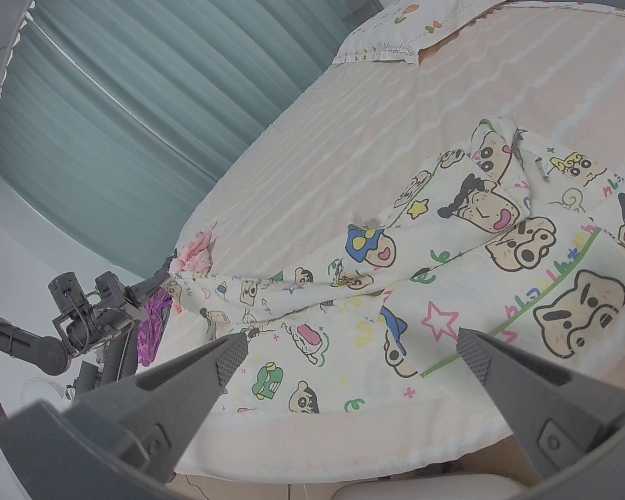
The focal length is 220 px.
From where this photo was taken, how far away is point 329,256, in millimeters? About 268 millimeters
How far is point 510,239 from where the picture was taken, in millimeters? About 110 millimeters
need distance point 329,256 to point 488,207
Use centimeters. About 18.0 centimeters
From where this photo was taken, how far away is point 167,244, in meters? About 2.084 meters
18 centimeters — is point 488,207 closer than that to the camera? Yes
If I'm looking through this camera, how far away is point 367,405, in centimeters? About 15.6 centimeters
